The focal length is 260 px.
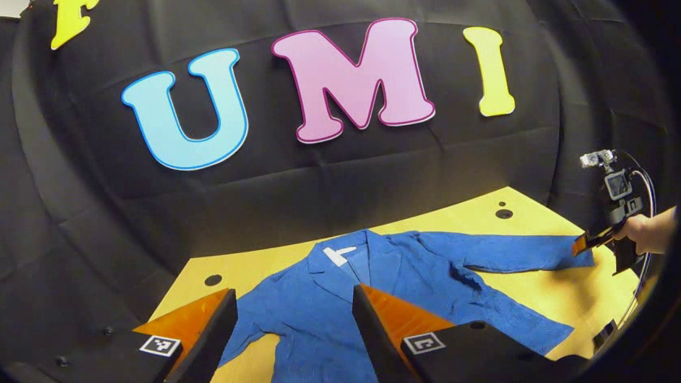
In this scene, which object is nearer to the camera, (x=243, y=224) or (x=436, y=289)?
(x=436, y=289)

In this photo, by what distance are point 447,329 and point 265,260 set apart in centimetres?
66.8

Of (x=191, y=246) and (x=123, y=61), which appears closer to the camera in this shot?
(x=123, y=61)

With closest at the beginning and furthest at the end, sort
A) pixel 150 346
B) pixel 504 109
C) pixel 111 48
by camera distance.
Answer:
pixel 150 346 < pixel 111 48 < pixel 504 109

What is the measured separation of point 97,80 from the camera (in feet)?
1.37

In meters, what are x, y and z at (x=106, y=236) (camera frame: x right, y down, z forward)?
(-0.764, 0.189, 0.594)

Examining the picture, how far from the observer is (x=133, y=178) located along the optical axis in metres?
0.58

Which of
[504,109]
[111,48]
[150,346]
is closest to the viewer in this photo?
[150,346]

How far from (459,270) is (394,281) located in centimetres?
13.8

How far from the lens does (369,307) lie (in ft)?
0.40

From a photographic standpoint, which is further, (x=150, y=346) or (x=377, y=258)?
(x=377, y=258)

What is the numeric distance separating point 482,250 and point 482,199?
0.28 meters

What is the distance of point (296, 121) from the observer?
58.0 centimetres

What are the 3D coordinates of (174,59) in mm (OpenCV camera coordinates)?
(-387, -366, 455)

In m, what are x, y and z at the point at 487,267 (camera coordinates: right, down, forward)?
(0.329, 0.186, 0.482)

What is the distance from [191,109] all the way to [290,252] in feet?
1.68

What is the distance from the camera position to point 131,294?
0.63 metres

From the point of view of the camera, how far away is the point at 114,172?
560 millimetres

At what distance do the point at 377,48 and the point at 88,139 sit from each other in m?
0.87

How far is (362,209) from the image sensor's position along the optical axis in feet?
2.38

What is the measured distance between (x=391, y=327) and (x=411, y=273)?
46.4 centimetres

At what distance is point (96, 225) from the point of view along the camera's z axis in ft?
1.86

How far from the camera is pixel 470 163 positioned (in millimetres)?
695
